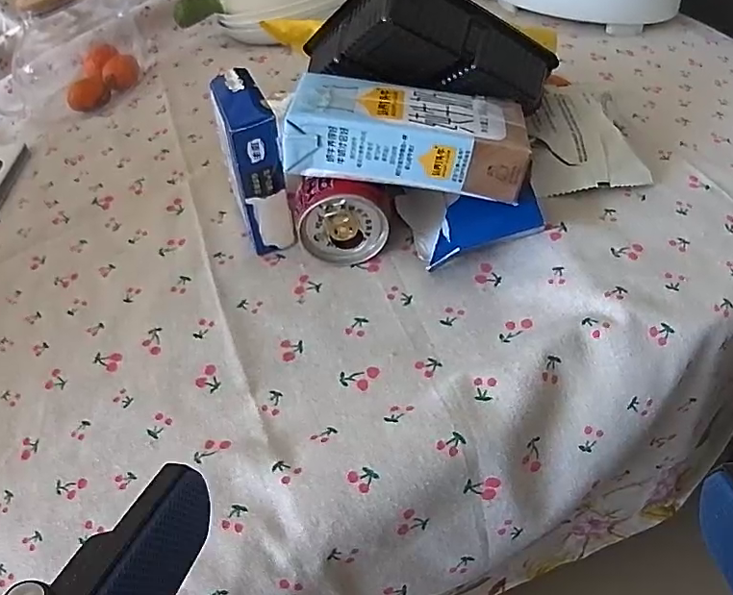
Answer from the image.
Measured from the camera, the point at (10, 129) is 50.9 centimetres away.
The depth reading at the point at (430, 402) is 25.3 centimetres.
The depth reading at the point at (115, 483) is 24.9 centimetres.
